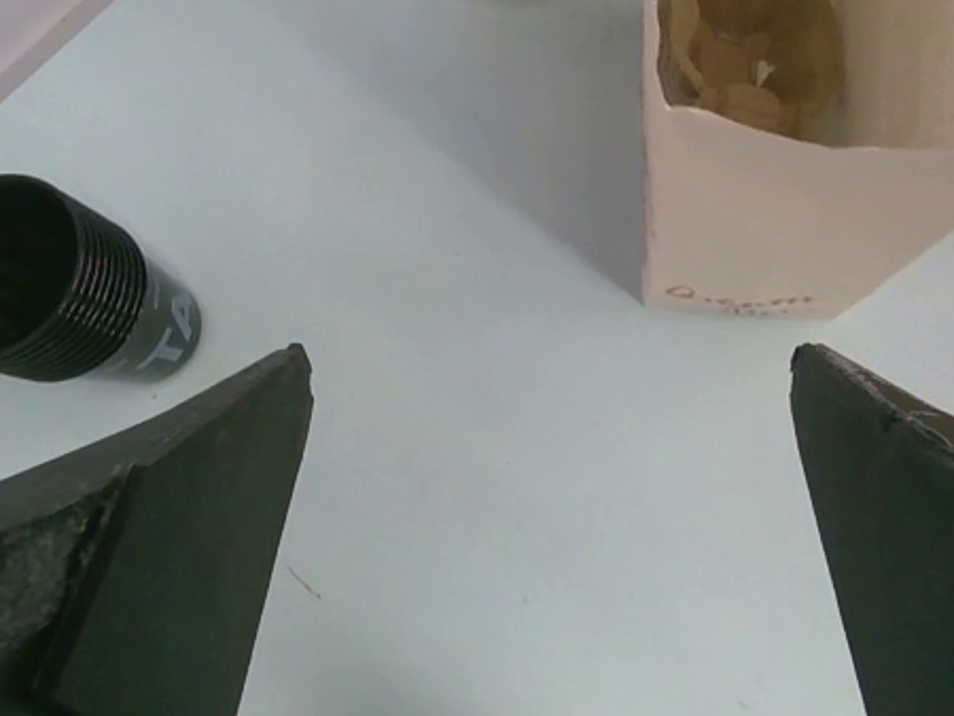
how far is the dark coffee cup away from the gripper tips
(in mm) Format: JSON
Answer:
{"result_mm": 401}
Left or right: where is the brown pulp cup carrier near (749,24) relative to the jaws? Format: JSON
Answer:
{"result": "right"}
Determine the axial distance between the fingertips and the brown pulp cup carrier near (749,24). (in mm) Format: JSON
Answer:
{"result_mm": 343}
